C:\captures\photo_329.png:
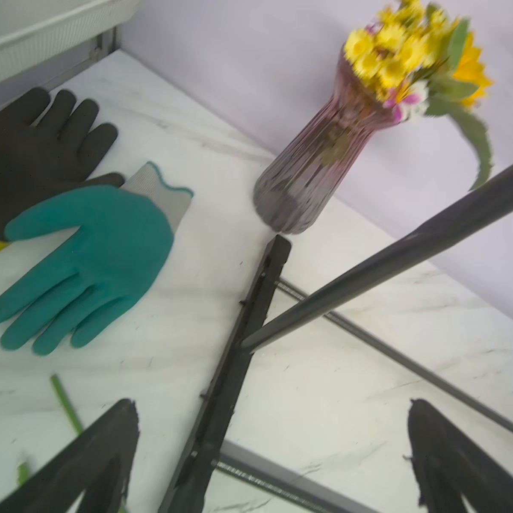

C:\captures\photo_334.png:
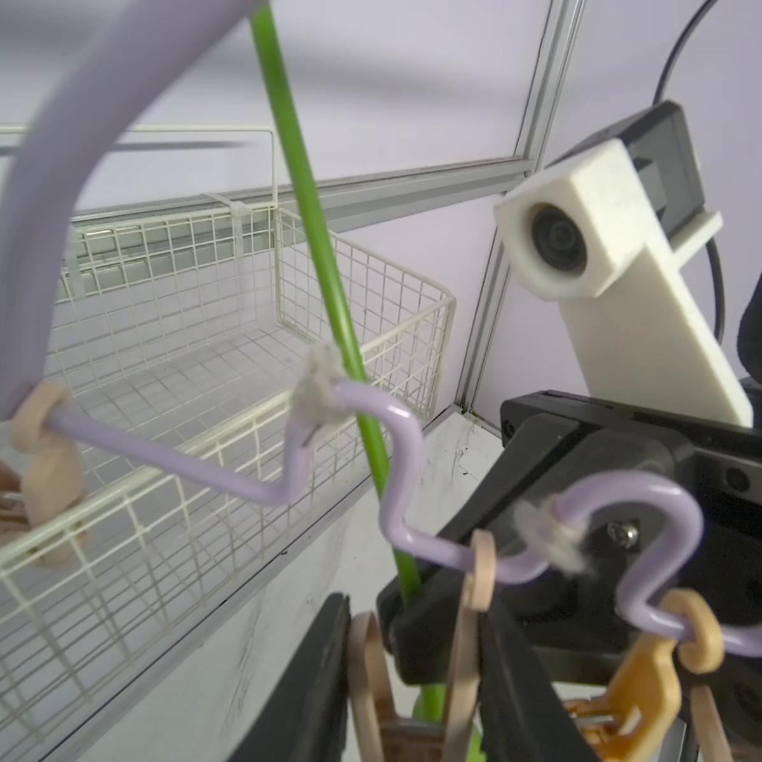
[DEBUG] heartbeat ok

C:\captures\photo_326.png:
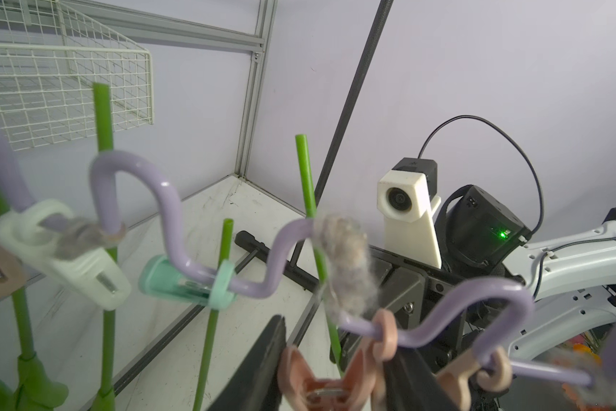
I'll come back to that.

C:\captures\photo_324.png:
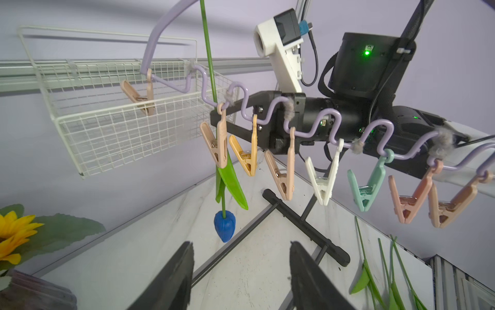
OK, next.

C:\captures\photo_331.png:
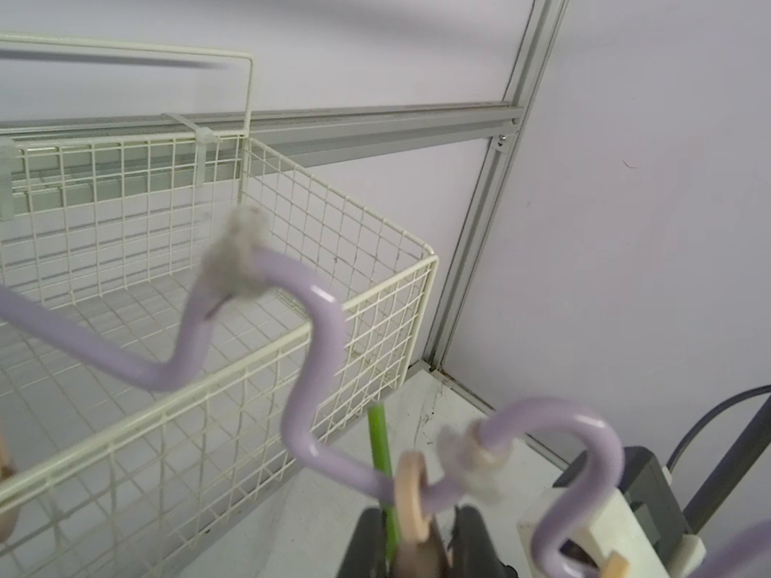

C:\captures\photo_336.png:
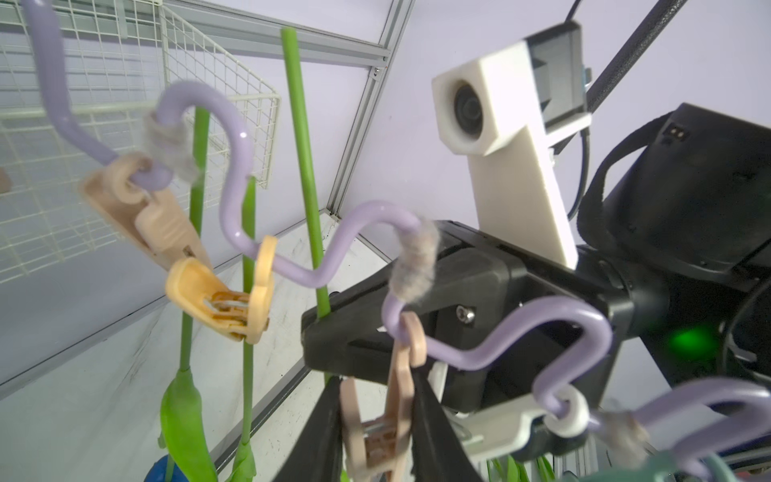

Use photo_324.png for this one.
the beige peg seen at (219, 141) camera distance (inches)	8
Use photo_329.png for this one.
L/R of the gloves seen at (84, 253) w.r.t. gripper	left
